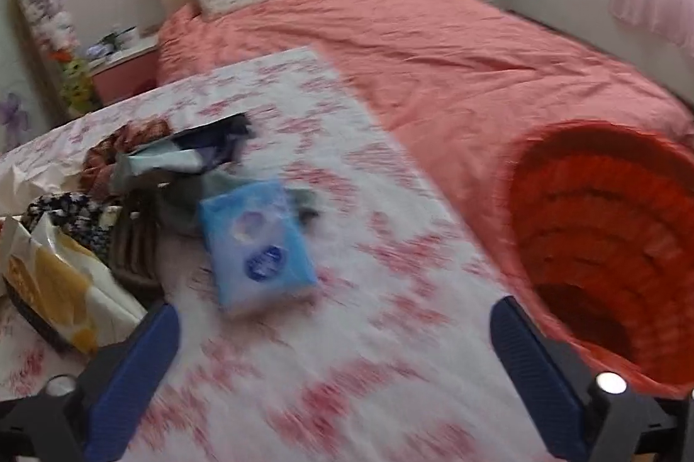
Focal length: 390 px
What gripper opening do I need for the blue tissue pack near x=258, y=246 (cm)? 5.2 centimeters
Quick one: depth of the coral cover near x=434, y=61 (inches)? 41.5 inches
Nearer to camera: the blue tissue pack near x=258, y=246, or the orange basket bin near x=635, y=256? the blue tissue pack
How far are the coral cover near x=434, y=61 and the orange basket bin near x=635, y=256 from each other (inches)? 33.9 inches
